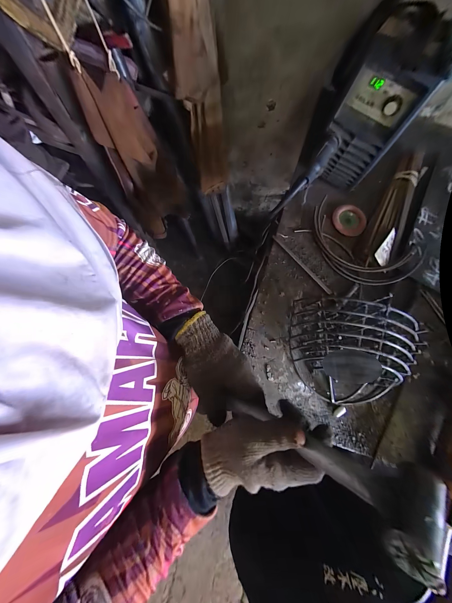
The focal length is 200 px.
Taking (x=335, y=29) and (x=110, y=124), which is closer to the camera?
(x=110, y=124)

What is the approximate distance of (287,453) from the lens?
21.5cm

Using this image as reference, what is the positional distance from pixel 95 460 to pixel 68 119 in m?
0.761

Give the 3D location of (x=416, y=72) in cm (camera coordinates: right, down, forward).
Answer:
(29.6, -35.5, 31.4)

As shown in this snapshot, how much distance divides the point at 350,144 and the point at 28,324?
0.580 metres

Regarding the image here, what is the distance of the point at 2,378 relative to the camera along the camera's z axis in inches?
4.93

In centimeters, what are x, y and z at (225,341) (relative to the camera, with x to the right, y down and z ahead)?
(-0.1, 6.1, 30.9)

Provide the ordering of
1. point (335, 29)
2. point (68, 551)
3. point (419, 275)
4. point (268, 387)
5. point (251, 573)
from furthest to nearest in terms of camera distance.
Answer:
1. point (251, 573)
2. point (335, 29)
3. point (419, 275)
4. point (268, 387)
5. point (68, 551)

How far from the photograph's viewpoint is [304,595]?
0.574m

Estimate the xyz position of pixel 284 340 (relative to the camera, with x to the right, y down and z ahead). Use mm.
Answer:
(122, 82, 425)

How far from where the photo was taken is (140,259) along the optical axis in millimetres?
298

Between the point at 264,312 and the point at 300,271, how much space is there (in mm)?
133

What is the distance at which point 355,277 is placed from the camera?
0.465 meters

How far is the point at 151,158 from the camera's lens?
578 mm

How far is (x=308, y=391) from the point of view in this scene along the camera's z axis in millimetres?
403

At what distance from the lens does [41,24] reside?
382 millimetres

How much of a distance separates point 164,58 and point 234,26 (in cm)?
21.3

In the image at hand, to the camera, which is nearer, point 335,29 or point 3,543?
point 3,543

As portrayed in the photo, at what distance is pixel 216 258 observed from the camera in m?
1.352

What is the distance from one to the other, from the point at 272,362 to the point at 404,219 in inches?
18.07

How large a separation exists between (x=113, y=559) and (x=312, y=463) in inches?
8.87

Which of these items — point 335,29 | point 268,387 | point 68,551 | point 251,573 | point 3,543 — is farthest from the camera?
point 251,573

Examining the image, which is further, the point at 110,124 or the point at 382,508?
the point at 110,124
